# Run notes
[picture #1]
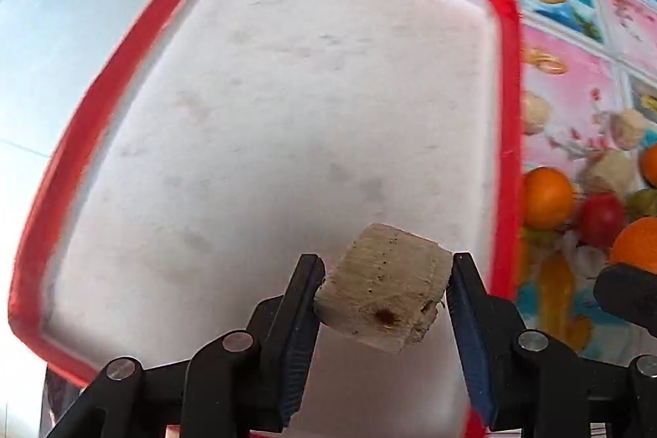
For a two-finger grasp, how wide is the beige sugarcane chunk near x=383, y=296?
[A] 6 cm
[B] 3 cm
B

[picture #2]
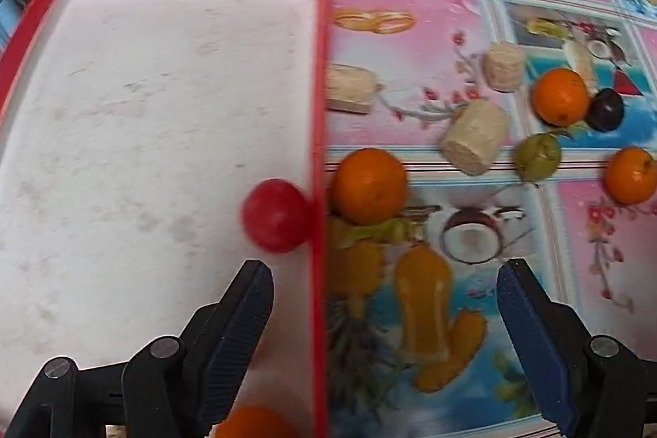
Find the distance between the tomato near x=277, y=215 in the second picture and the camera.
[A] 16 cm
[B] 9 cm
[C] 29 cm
A

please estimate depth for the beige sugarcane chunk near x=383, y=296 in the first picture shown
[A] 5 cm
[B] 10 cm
B

